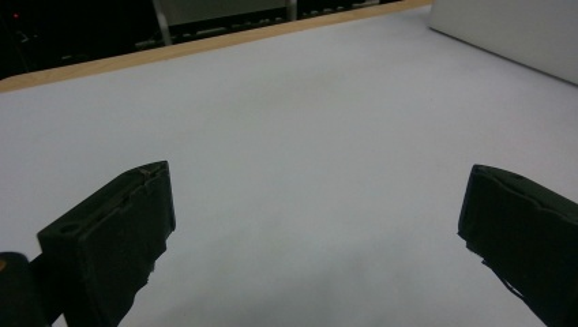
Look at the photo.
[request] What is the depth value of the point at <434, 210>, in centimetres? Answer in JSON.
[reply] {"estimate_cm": 20.0}
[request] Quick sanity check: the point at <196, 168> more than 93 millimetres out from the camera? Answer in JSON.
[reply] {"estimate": true}
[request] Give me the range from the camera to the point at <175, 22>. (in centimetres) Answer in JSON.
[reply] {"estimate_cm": 153.5}
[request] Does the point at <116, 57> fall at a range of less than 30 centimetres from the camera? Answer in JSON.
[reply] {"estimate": false}
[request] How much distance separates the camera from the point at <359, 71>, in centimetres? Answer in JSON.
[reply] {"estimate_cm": 34.9}
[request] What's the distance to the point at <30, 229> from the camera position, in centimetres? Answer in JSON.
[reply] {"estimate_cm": 18.8}
